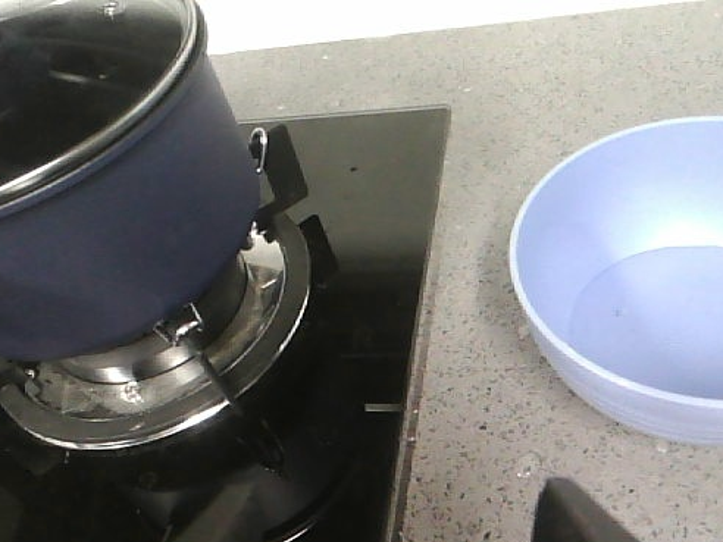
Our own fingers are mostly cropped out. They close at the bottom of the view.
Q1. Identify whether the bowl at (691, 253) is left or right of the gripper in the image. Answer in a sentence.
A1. With respect to the fingers, the bowl at (691, 253) is located on the right.

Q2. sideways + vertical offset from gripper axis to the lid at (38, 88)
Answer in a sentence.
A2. To face the lid at (38, 88) head-on, the hand should translate 12.9 centimetres to the left and 6.3 centimetres up.

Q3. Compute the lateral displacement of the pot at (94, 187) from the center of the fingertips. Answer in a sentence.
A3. To line the gripper up with the pot at (94, 187), it needs to move 10.6 centimetres to the left.

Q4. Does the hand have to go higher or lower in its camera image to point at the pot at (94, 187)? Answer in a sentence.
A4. Seen from the hand camera, aiming at the pot at (94, 187) calls for a shift up.

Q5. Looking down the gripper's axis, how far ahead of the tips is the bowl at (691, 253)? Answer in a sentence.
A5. For the fingertips to be even with the bowl at (691, 253), the arm must advance 23.6 centimetres.

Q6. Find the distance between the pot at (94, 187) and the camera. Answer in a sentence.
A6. The distance between the lens and the pot at (94, 187) is 25.1 centimetres.

